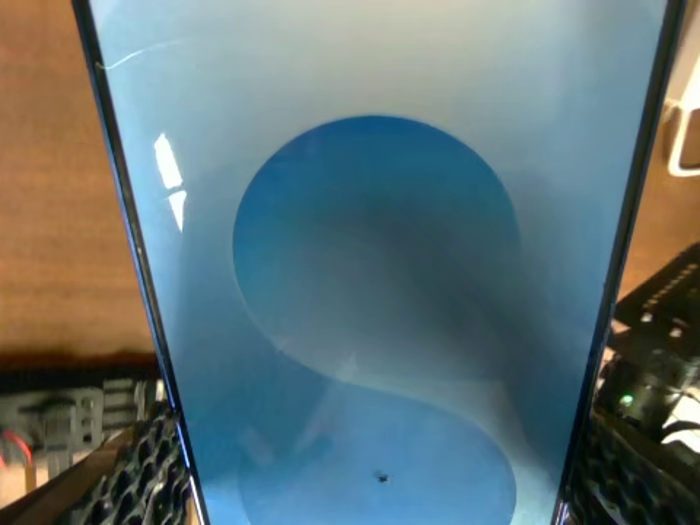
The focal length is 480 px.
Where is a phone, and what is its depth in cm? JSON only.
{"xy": [379, 152], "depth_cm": 6.8}
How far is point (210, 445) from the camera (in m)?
0.089
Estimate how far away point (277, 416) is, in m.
0.086
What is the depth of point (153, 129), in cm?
6.7
